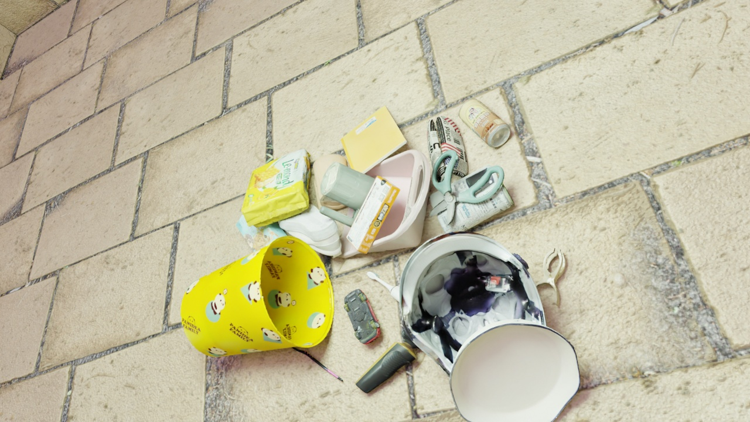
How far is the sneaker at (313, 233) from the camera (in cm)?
125.1
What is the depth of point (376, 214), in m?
1.107
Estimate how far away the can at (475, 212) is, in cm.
107.6
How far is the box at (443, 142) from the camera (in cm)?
117.7
